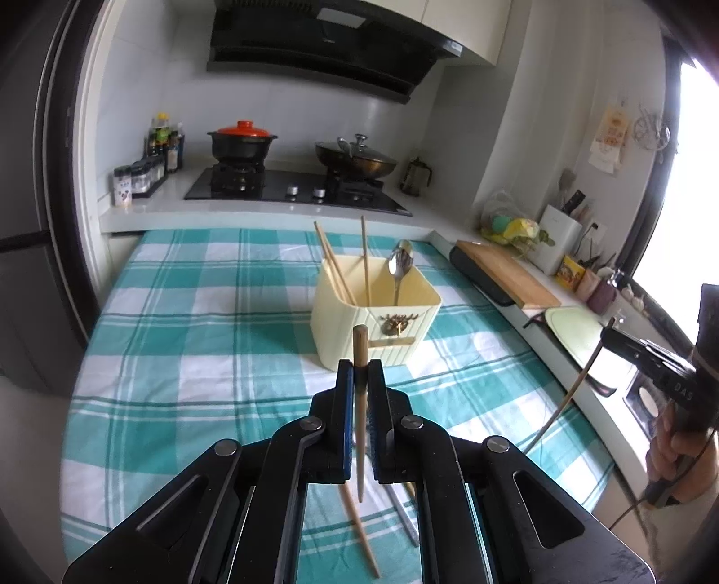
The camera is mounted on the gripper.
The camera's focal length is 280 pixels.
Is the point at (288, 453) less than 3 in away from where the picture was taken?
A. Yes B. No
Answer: A
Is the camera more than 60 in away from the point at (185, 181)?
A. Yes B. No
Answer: B
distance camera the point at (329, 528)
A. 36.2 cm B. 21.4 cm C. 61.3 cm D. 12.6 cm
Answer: B
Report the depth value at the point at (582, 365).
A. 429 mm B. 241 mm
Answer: A
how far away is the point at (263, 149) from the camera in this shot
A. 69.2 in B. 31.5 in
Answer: B
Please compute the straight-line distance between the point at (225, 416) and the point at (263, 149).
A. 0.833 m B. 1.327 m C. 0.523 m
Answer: A
